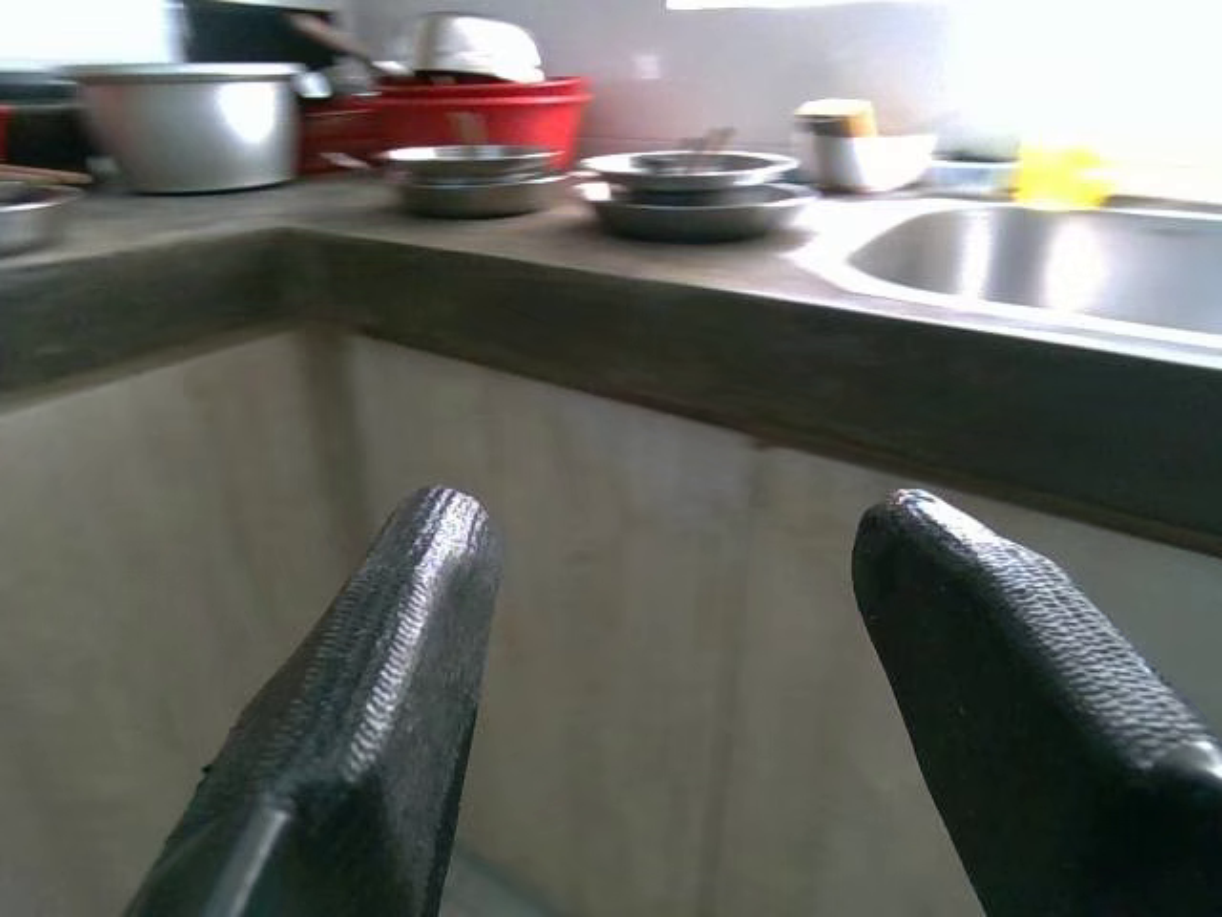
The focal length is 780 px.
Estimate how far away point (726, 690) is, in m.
0.573
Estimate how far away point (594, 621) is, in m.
0.630
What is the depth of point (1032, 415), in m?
0.362
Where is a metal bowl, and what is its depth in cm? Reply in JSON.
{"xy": [426, 163], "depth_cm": 64.5}
